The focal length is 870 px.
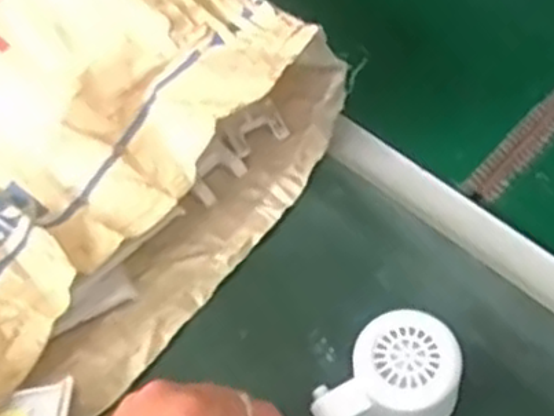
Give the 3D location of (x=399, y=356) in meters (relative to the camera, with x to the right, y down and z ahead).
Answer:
(0.066, 0.079, 0.466)

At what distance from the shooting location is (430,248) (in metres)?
0.561

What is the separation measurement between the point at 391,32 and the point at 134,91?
1064mm

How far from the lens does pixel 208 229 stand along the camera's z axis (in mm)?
586

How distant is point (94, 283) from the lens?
0.553 m

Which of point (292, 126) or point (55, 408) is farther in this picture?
point (292, 126)

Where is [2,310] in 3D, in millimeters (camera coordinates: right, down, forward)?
(-160, 60, 530)

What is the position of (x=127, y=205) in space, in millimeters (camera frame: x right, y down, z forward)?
(-94, -2, 560)

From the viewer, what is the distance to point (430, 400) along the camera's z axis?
0.452 m

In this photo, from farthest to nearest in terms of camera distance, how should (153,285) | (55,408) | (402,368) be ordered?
(153,285), (55,408), (402,368)

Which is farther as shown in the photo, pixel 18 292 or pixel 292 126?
pixel 292 126

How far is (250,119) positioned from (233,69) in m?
0.081

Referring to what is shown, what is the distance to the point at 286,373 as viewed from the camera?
1.728 feet

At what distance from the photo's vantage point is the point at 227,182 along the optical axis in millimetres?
608

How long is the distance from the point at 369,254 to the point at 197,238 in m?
0.114

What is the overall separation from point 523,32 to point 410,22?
0.674 feet

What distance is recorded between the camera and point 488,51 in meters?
1.552

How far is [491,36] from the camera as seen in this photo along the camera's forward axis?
1532 millimetres

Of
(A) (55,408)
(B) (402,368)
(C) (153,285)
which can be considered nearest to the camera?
(B) (402,368)

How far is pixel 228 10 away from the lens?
0.540 meters

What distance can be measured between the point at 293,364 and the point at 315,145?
15.5 centimetres

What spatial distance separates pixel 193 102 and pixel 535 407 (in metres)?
0.275
